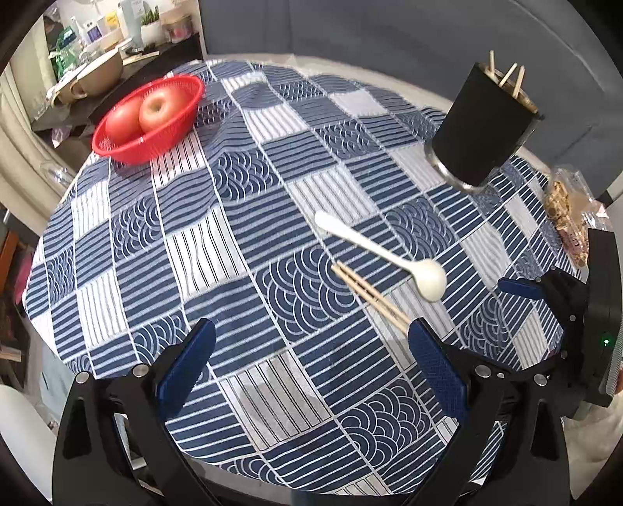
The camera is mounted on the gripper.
what is distance of the surface at (x=337, y=277) to the camera
Roughly is fine. Answer in a sentence.
Answer:
I'd estimate 219 mm.
With the surface at (x=220, y=163) as zero, what's the depth of the surface at (x=257, y=58)? Roughly is fine. Answer in a sentence.
Answer:
I'd say 152 mm.
Is the surface at (x=476, y=144) nearer to the camera than the surface at (x=395, y=69), or the other way round? Tell me briefly.
Answer:
Looks like the surface at (x=476, y=144).
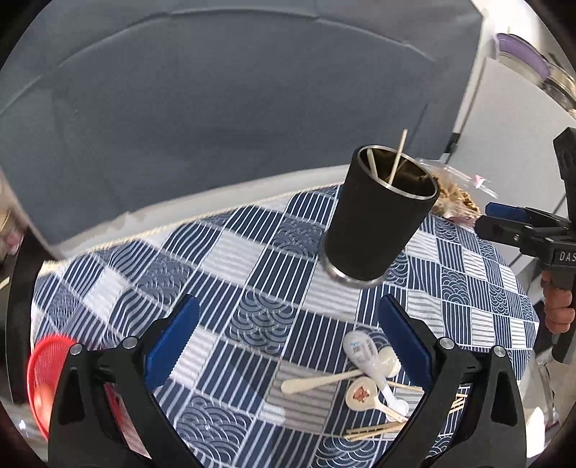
what is distance of the surface at (x=243, y=57) to the camera
Roughly is fine. Answer in a sentence.
Answer:
I'd estimate 232 mm.
Is the surface at (x=275, y=116) nearer to the camera than the surface at (x=181, y=274), or the other way round? Tell me briefly.
Answer:
Looks like the surface at (x=181, y=274).
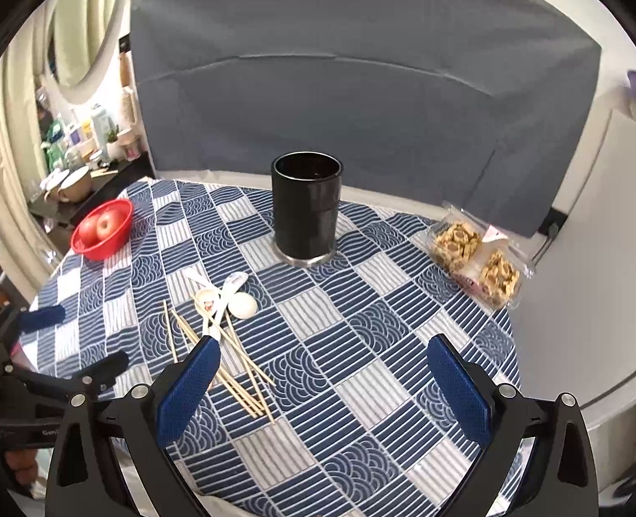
what is distance of the surface at (x=341, y=406) to the camera
Roughly is fine. Answer in a sentence.
Answer:
I'd estimate 279 mm.
Is the surface at (x=256, y=436) nearer to the camera than the surface at (x=347, y=386), or the other way round? Tell me briefly.
Answer:
Looks like the surface at (x=256, y=436).
